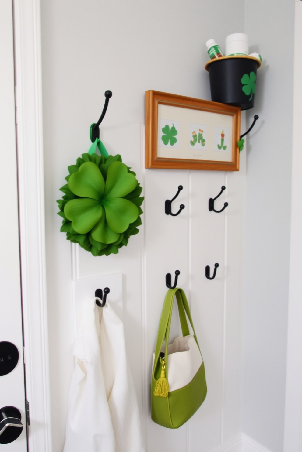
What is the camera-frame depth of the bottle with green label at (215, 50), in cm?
107.9
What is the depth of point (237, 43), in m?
1.067
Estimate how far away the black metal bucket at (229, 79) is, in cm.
108.7
